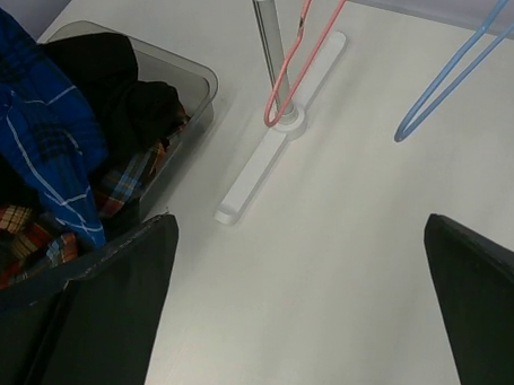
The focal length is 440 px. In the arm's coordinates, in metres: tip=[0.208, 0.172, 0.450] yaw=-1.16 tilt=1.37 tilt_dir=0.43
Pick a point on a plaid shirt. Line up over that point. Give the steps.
Plaid shirt: at (34, 116)
Where the gripper would land: (339, 356)
Offset right in the image ~ -0.284 m
Offset up in the image ~ 0.199 m
Image right, in the arm's axes = (cos(yaw), sin(yaw)) = (cos(-1.16), sin(-1.16)) = (0.399, -0.917)
Image up, in the arm's axes = (-sin(yaw), cos(yaw)) = (0.917, 0.399)
Move = offset right * image right + offset up * image up = -0.284 * (0.399, -0.917) + 0.199 * (0.917, 0.399) = (0.069, 0.340) m
Target = tip + move = (0.208, 0.172) + (0.069, 0.340) = (0.277, 0.512) m
Distance to move = sqrt(0.069**2 + 0.340**2) = 0.347 m
Already lined up (within 0.02 m)? 0.347 >= 0.02, so no
